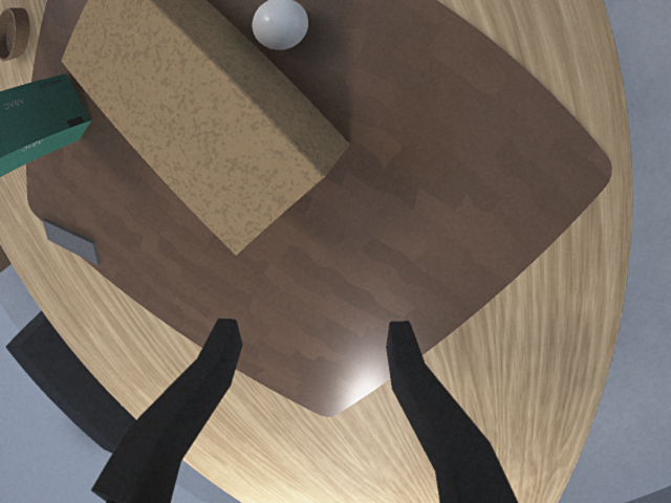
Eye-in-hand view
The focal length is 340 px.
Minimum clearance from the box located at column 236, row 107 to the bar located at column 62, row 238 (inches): 7 inches
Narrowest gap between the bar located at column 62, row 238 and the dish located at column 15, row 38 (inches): 7 inches
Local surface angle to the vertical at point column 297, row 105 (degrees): 0 degrees
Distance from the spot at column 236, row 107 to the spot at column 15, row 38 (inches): 11 inches
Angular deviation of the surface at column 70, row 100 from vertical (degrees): 0 degrees
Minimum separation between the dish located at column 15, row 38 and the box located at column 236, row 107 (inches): 6 inches
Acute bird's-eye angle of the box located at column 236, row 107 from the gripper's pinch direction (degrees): 47 degrees
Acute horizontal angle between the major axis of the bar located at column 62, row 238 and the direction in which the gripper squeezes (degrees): 12 degrees
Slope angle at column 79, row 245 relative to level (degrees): 0 degrees
